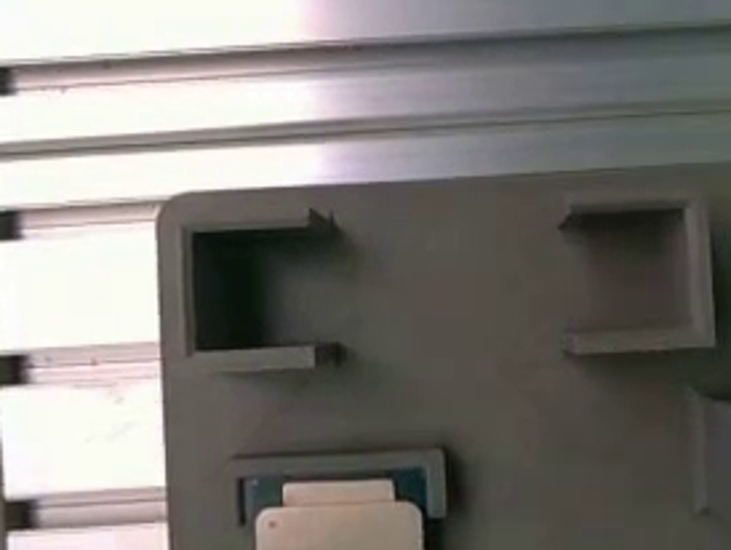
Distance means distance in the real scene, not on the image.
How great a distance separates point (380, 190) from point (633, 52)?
0.081 m

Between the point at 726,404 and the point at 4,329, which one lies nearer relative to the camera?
the point at 726,404

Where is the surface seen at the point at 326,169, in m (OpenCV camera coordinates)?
(-0.010, -0.029, 0.297)

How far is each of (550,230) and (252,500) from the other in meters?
0.106

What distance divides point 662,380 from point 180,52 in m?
0.160

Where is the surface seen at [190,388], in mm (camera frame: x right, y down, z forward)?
(-46, 30, 292)

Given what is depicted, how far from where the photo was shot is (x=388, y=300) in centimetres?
28.7

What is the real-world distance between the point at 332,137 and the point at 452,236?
4.4cm

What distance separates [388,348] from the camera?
287 millimetres

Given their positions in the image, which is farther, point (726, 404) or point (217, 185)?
point (217, 185)

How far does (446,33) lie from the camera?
29.4 centimetres

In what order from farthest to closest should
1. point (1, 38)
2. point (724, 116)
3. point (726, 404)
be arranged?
point (1, 38) → point (724, 116) → point (726, 404)

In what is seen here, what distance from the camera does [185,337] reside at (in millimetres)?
251

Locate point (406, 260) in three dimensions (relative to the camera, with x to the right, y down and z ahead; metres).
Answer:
(0.012, -0.004, 0.287)

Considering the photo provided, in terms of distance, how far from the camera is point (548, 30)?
29.1 cm

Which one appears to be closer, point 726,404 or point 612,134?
point 726,404

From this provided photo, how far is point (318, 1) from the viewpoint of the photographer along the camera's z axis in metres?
0.298

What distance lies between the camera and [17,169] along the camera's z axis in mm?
305

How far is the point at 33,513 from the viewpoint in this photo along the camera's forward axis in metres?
0.303

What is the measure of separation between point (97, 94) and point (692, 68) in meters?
0.166

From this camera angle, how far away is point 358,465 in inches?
10.81

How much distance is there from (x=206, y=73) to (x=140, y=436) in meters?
0.102

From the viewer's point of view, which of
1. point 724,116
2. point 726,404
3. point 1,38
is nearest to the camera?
point 726,404
